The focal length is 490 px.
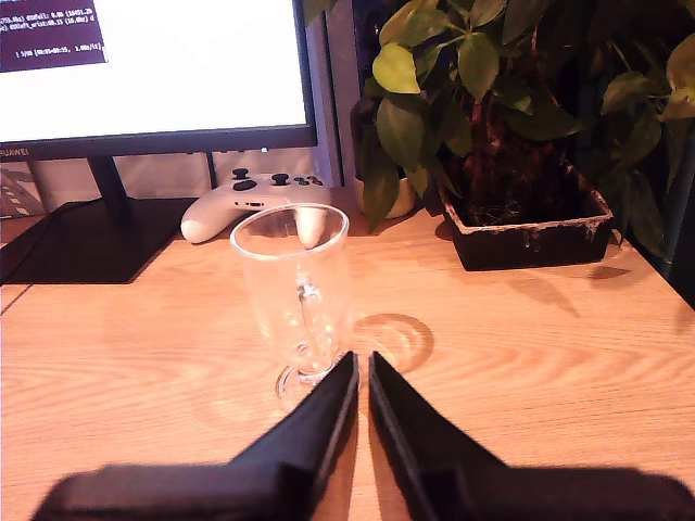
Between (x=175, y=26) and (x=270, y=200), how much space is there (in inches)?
6.90

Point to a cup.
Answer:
(295,293)

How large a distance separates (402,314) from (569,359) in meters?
0.117

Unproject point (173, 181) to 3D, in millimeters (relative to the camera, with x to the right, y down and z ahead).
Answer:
(-220, -96, 602)

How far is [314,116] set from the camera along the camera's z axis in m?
0.394

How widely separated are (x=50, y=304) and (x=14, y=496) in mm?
208

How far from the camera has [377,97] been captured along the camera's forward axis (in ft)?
1.380

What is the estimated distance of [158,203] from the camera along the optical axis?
23.59 inches

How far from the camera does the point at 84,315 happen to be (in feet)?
1.361

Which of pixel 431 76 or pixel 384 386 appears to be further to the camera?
pixel 431 76

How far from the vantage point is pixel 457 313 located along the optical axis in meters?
0.366

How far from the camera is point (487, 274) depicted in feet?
1.340

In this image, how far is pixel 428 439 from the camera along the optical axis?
86 millimetres

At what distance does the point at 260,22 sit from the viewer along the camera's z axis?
366 millimetres

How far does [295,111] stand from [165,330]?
0.201 m

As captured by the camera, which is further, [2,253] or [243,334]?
[2,253]

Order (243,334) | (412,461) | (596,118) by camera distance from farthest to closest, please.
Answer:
1. (596,118)
2. (243,334)
3. (412,461)

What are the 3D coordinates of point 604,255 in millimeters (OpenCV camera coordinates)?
(204, -4, 406)
